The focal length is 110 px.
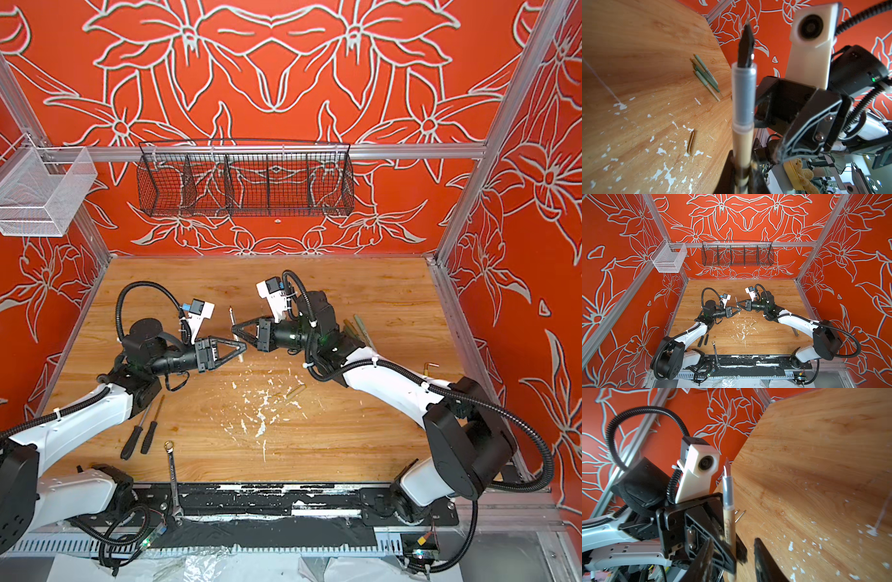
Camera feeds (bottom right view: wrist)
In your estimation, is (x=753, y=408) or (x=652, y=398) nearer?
(x=652, y=398)

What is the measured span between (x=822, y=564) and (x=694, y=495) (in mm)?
270

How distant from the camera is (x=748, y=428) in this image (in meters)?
0.68

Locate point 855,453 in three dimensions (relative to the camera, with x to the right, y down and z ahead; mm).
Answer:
(278, -61, 246)

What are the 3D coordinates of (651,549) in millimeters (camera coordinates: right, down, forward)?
(-252, 196, 334)

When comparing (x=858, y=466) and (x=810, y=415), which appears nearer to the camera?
(x=858, y=466)

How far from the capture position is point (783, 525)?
29.2cm

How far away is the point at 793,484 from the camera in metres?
0.32

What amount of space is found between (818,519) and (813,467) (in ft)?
0.43

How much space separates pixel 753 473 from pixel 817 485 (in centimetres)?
24.0

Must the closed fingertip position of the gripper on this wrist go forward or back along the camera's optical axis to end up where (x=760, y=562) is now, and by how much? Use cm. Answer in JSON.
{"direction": "back", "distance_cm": 2.2}

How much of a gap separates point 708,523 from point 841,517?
10.45 inches

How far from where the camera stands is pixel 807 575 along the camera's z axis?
21.9 cm

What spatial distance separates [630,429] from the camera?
1.496 feet

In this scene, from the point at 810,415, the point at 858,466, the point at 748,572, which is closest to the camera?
the point at 858,466

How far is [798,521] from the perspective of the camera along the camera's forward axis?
0.27 meters

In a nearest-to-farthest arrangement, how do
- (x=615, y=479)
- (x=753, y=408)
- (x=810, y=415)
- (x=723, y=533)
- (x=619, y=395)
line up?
(x=723, y=533) < (x=810, y=415) < (x=619, y=395) < (x=615, y=479) < (x=753, y=408)

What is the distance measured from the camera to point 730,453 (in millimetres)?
685

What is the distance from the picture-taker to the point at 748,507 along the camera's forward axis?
1.357 feet

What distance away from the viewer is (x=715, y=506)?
0.15m

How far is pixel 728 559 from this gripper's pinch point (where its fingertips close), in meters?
0.02

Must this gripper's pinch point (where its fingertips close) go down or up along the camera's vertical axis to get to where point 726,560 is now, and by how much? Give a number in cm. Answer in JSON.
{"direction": "down", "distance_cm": 2.3}

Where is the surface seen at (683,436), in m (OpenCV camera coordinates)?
(-0.061, -0.052, 0.132)

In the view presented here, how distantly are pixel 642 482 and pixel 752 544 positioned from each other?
31.7 cm

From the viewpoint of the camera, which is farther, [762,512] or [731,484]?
[762,512]

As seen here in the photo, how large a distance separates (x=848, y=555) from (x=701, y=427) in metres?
0.66

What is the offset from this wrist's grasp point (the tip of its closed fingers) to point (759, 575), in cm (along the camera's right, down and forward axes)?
(1.9, 0.9, -2.1)
